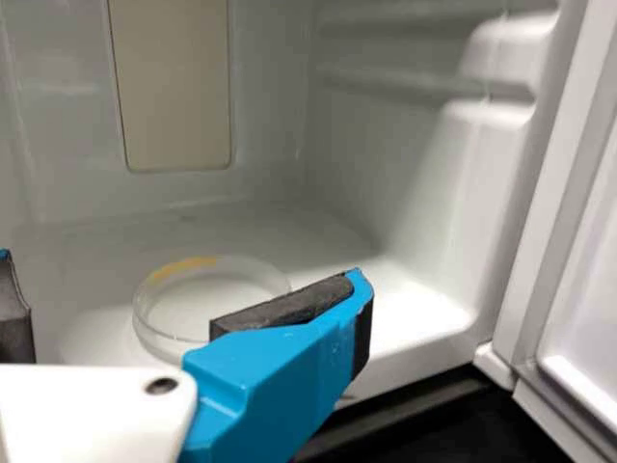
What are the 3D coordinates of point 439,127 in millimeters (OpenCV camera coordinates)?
(95, -72, 309)

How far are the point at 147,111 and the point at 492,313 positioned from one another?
359 millimetres

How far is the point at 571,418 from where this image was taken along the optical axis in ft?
0.77

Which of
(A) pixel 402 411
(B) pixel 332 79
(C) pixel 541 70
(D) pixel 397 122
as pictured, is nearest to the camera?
(C) pixel 541 70

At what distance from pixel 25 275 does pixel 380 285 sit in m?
0.27

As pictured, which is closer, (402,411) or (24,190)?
(402,411)

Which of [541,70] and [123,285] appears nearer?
[541,70]

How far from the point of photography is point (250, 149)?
1.612ft

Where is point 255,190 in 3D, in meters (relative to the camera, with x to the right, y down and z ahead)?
(-0.058, -0.046, 0.513)

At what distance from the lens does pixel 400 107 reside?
0.35 meters

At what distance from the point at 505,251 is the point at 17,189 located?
40.5 cm

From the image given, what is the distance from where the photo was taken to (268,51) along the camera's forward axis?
45.8 cm

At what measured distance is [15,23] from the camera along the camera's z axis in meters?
0.36

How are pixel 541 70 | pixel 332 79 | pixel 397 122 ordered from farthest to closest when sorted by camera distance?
pixel 332 79 → pixel 397 122 → pixel 541 70

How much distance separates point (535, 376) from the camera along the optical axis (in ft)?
0.85

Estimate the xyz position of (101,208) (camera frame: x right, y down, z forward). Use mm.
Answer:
(-209, -21, 447)

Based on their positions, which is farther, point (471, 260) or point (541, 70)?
point (471, 260)

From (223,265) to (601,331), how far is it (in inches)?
9.30

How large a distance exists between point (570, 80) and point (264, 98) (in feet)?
1.04

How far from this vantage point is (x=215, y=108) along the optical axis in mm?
459

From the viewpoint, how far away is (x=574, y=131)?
0.736 ft

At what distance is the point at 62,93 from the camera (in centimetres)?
39.4

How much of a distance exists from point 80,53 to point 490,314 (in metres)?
0.40
